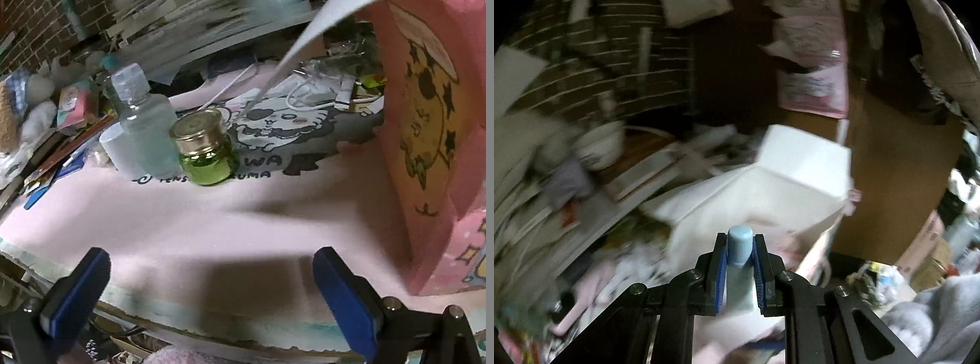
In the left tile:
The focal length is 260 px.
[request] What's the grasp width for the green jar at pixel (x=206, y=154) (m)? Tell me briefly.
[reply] About 0.04m.
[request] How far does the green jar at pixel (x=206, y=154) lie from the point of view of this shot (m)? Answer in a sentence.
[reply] The depth is 0.19m.
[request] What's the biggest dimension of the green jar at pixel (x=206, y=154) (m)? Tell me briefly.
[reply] 0.06m or so.
